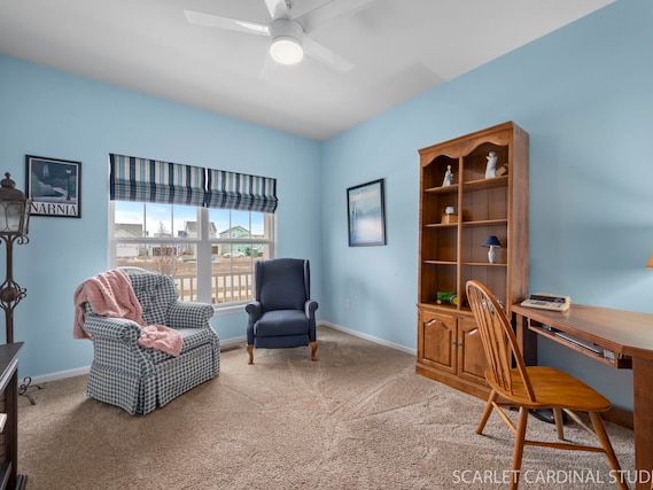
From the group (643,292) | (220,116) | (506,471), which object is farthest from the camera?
(220,116)

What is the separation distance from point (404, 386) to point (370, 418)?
22.3 inches

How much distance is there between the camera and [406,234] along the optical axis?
328 cm

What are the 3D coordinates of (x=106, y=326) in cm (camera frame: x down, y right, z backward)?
(57, -153, -207)

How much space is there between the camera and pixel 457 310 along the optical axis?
2420 mm

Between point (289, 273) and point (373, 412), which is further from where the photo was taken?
point (289, 273)

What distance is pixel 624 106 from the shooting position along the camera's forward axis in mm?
1938

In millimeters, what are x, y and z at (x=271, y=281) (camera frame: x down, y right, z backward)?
(416, -627, -3405)

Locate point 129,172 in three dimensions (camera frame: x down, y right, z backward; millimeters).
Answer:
(-707, -1932, -2917)

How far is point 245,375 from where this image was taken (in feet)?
8.65

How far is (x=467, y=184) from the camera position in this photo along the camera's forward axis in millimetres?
2447

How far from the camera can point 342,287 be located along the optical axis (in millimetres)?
4110

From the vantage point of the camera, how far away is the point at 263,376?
262 centimetres

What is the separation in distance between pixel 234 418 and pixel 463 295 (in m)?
2.03

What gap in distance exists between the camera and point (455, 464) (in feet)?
5.22

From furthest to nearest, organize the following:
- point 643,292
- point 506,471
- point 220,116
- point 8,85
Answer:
point 220,116 > point 8,85 > point 643,292 > point 506,471

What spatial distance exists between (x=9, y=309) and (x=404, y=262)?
3.34m

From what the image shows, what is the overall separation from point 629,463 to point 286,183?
150 inches

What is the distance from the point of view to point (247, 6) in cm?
192

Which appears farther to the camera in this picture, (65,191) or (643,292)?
(65,191)

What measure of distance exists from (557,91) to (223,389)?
3.37 metres

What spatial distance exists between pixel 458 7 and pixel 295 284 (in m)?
2.75

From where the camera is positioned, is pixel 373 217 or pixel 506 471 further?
pixel 373 217
